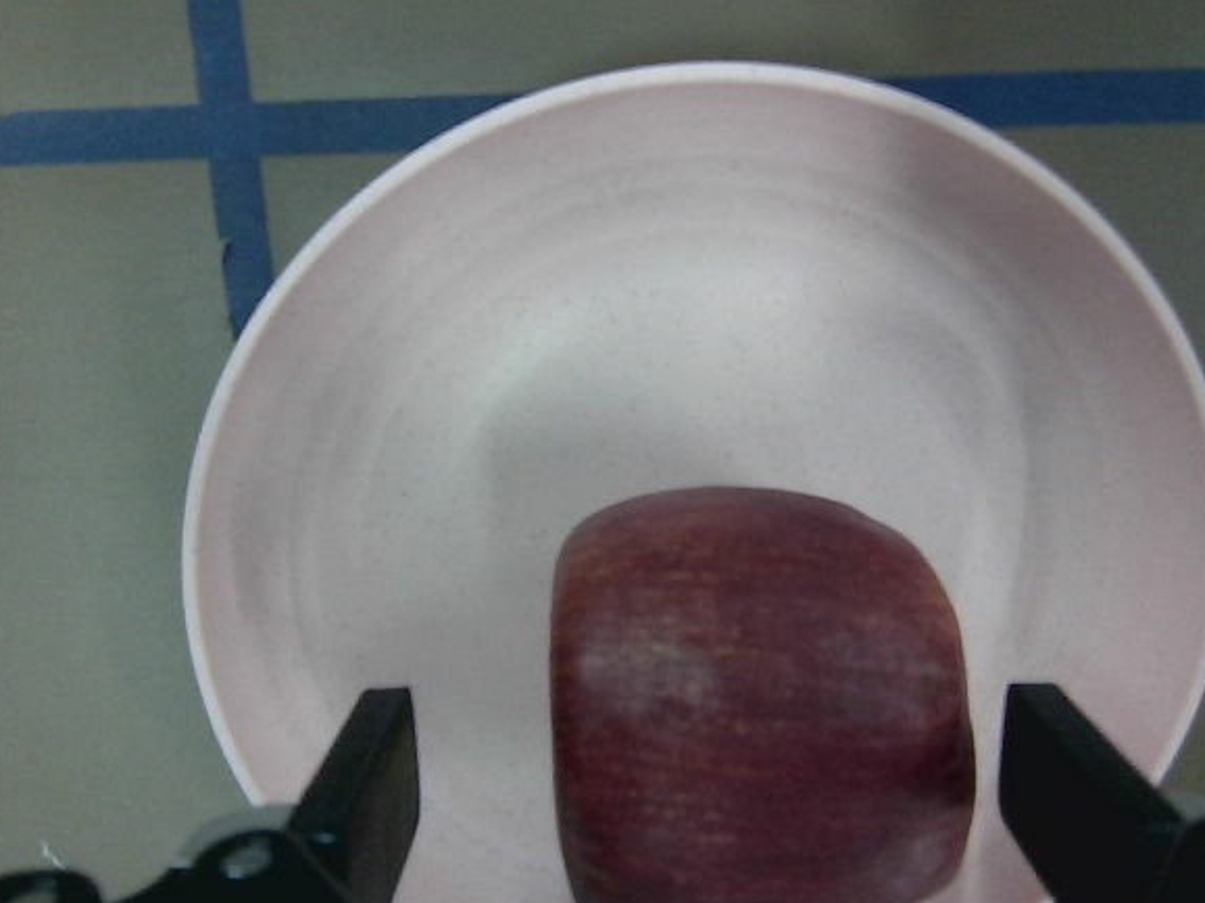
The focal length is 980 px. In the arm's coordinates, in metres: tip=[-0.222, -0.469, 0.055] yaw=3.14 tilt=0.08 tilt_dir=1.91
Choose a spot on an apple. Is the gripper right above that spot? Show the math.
Apple: at (766, 760)
Where the gripper would land: (706, 712)
Gap right in the image ≈ 0.006 m
Gap up in the image ≈ 0.007 m (measured parallel to the ground, though from here the point appears below the landing spot)
Image right, in the arm's axes = (cos(yaw), sin(yaw)) = (cos(3.14), sin(3.14)) = (-1.000, 0.002)
Image up, in the arm's axes = (-sin(yaw), cos(yaw)) = (-0.002, -1.000)
Move = gap right · image right + gap up · image up = 0.006 · (-1.000, 0.002) + 0.007 · (-0.002, -1.000) = (-0.006, -0.007) m
New position = tip + move = (-0.222, -0.469) + (-0.006, -0.007) = (-0.228, -0.476) m
Distance to move = √((-0.006)² + (-0.007)²) = 0.009 m
Lined up (within 0.02 m)? 0.009 < 0.02, so yes
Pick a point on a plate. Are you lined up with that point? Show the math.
Plate: at (695, 272)
Where the gripper would land: (706, 712)
Gap right in the image ≈ 0.001 m
Gap up in the image ≈ 0.067 m
Image right, in the arm's axes = (cos(yaw), sin(yaw)) = (cos(3.14), sin(3.14)) = (-1.000, 0.002)
Image up, in the arm's axes = (-sin(yaw), cos(yaw)) = (-0.002, -1.000)
Move = gap right · image right + gap up · image up = 0.001 · (-1.000, 0.002) + 0.067 · (-0.002, -1.000) = (-0.001, -0.067) m
New position = tip + move = (-0.222, -0.469) + (-0.001, -0.067) = (-0.223, -0.536) m
Distance to move = √((-0.001)² + (-0.067)²) = 0.067 m
Lined up (within 0.02 m)? 0.067 ≥ 0.02, so no
